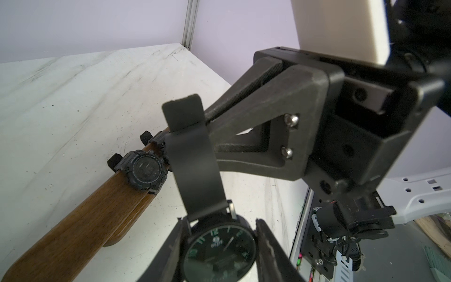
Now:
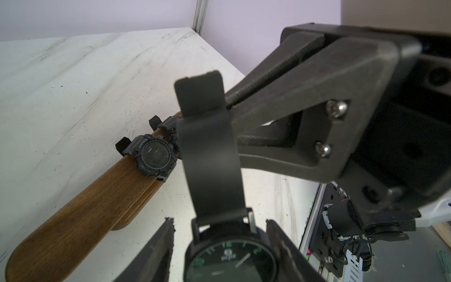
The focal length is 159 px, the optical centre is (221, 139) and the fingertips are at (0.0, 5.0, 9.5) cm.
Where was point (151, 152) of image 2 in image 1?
[142, 167]
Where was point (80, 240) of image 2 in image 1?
[73, 258]
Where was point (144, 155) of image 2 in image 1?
[135, 170]
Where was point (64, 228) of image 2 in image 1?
[57, 246]
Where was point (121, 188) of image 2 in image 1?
[113, 203]
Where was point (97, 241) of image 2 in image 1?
[89, 257]
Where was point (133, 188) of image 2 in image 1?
[125, 203]
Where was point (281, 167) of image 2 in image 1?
[256, 169]
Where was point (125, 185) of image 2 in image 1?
[117, 200]
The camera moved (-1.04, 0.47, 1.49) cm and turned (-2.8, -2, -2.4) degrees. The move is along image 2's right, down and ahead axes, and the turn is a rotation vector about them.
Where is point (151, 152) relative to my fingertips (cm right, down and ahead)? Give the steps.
Same point in image 1: (142, 167)
Lens distortion: small
Corrected for the turn = (142, 167) rotated by (2.8, 2, 2.4) degrees = (148, 156)
Parallax in y = 156 - 152 = 4 px, too small to triangulate
Estimated depth ≈ 21.1 cm
Right of the camera = (x - centre x) * depth / focal length = (151 - 221) * 21.1 / 159 = -9.3 cm
Down from the camera = (y - centre y) * depth / focal length = (152 - 139) * 21.1 / 159 = 1.7 cm
From the fingertips = (right, down, depth) - fingertips = (-9.3, 1.7, 21.1) - (0.0, 5.0, 9.5) = (-9.3, -3.3, 11.6) cm
Between the fingers? no
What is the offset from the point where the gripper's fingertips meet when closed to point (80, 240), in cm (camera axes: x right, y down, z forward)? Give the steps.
Same point in image 1: (73, 258)
Lens distortion: small
Corrected for the turn = (73, 258) rotated by (2.8, 2, 2.4) degrees = (83, 237)
Parallax in x = 83 - 80 = 3 px, too small to triangulate
Estimated depth ≈ 15.4 cm
Right of the camera ≈ -13.8 cm
Down from the camera ≈ 9.3 cm
From the fingertips = (right, down, depth) - fingertips = (-13.8, 9.3, 15.4) - (0.0, 5.0, 9.5) = (-13.8, 4.3, 5.9) cm
Between the fingers? no
